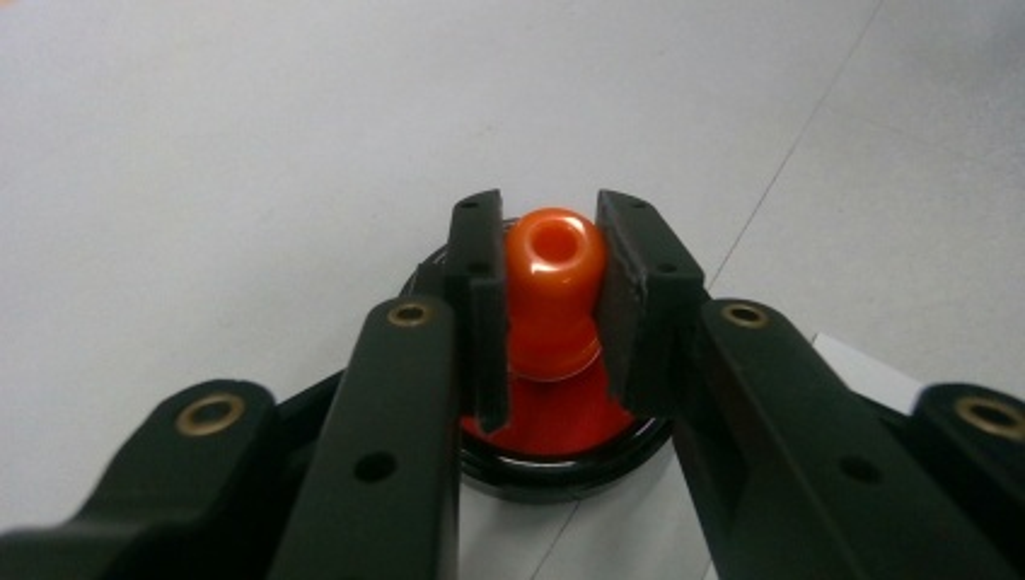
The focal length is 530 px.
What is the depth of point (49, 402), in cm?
11.9
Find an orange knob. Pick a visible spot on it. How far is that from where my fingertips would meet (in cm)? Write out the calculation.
Where the fingertips would meet: pixel (535, 267), depth ~ 10.8 cm
Orange knob: pixel (552, 240), depth ~ 9.7 cm
Forward = object depth - fingertip depth = 9.7 - 10.8 = -1.1 cm
Right of the fingertips ~ 0.3 cm
Down from the fingertips ~ -0.5 cm
Distance = sqrt(forward**2 + right**2 + down**2) = sqrt((-1.1)**2 + 0.3**2 + (-0.5)**2) = 1.2 cm
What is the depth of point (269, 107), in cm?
18.0
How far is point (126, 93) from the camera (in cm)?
18.4
